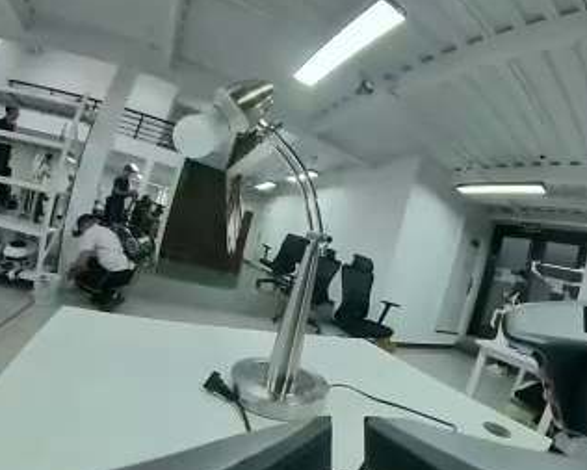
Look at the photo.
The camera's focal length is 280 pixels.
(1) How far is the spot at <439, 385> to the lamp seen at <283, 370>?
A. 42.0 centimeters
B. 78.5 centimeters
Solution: A.
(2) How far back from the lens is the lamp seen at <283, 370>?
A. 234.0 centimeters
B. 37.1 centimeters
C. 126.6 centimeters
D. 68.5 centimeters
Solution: B.
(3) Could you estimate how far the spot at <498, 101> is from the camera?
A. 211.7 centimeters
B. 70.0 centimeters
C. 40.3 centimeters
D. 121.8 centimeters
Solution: A.
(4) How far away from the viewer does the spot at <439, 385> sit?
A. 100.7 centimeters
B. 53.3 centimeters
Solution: B.
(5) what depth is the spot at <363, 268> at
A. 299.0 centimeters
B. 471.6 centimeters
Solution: A.
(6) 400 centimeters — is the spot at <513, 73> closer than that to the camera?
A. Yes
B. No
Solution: A.
